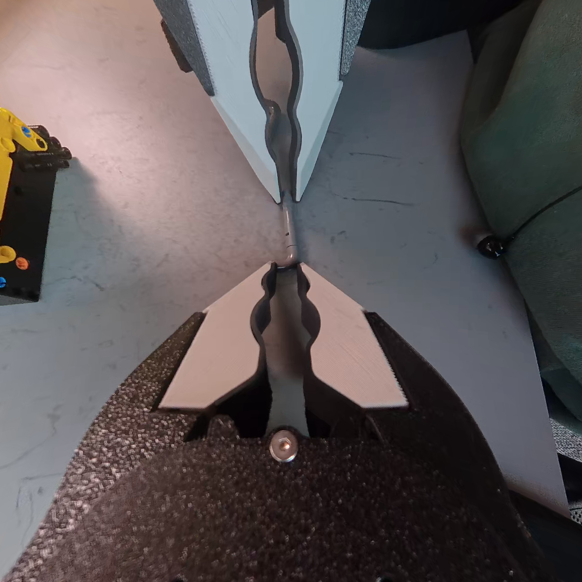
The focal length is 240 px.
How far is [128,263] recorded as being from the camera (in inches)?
6.01

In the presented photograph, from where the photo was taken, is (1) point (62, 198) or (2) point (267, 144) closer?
(2) point (267, 144)

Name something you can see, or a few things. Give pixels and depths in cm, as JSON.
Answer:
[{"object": "grey rod", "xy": [290, 226], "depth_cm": 15.9}, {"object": "table", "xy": [126, 94], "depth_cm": 18.1}]

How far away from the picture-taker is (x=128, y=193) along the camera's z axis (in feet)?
0.536

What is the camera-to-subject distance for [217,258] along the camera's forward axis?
0.156 metres

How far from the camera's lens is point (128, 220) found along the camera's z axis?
15.9cm

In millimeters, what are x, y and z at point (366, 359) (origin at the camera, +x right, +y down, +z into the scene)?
(24, 22, 77)

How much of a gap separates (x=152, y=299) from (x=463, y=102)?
0.270 meters

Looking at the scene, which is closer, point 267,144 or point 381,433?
point 381,433

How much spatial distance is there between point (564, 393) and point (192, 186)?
0.894 ft

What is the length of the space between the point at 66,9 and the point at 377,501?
365mm

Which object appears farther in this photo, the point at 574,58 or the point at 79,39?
the point at 79,39

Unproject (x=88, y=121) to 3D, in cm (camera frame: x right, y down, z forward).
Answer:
(-14.5, -12.2, 17.5)

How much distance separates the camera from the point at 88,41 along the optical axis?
0.191 meters

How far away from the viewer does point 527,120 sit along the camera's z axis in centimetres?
13.5

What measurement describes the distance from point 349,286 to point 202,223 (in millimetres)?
104

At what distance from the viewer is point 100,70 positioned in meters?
0.185

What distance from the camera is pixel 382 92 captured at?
0.622ft
